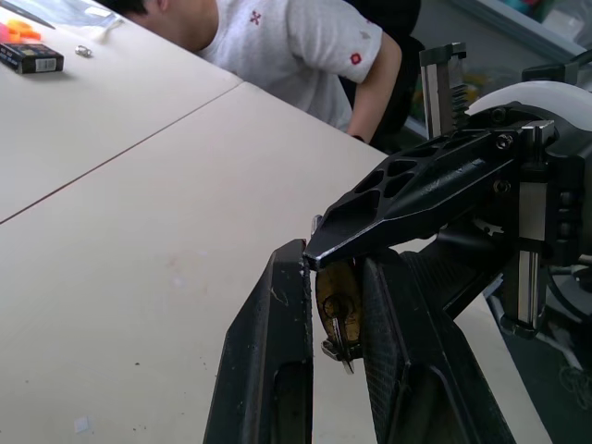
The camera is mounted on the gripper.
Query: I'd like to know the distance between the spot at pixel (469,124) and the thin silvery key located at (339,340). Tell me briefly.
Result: Around 0.091 m, point to point.
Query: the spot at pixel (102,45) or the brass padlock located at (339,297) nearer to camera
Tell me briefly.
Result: Looks like the brass padlock located at (339,297).
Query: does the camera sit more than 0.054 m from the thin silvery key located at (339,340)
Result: Yes
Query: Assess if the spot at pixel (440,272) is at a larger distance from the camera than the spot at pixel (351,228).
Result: Yes
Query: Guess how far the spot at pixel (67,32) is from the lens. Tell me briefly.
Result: Depth: 0.438 m.
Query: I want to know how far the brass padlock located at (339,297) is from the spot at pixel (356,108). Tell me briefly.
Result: 0.765 m or so.
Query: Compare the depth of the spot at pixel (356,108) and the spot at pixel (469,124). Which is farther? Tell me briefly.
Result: The spot at pixel (356,108), I'd say.
